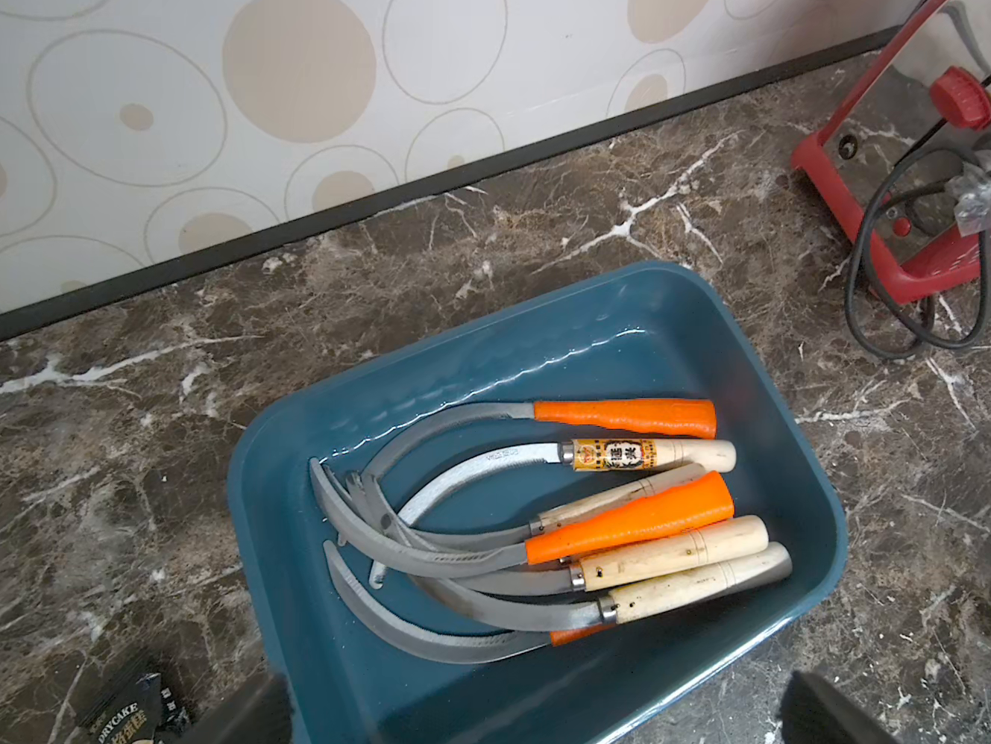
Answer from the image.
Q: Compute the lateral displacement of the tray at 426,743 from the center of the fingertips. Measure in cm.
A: About 7.0cm to the left.
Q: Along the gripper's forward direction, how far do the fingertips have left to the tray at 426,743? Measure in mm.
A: About 133mm along the axis.
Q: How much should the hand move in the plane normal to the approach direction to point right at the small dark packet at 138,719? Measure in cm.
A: The gripper should go 23.2cm to the left and 19.1cm down.
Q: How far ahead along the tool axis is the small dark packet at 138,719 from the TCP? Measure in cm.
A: About 12.2cm along the axis.
